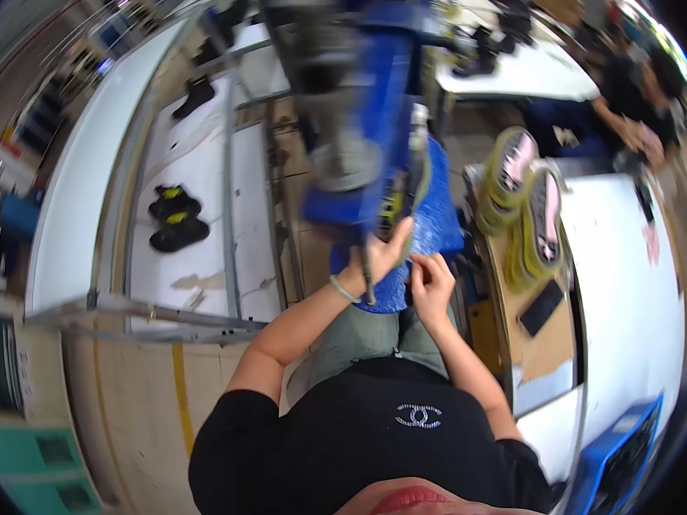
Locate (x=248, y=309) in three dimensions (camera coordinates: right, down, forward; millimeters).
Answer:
(-390, 221, 1031)

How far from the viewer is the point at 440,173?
524 mm

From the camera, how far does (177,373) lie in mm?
1316

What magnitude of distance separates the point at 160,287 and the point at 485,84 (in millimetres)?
1366

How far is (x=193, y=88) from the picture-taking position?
0.839 m

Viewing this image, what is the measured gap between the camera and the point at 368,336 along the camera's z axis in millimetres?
562

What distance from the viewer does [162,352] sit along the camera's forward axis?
127.5cm

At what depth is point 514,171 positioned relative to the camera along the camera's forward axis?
20.02 inches

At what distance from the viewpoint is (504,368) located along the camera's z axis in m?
0.539

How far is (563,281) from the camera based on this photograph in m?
0.527

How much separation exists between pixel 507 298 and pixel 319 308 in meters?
0.471

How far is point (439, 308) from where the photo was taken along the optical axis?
0.399 m

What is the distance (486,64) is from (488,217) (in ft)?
2.380

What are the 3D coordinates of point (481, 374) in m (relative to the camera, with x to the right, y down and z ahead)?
(0.232, 0.196, 0.363)

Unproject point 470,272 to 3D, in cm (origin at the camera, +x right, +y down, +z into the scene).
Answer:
(61.4, 7.6, 116.3)
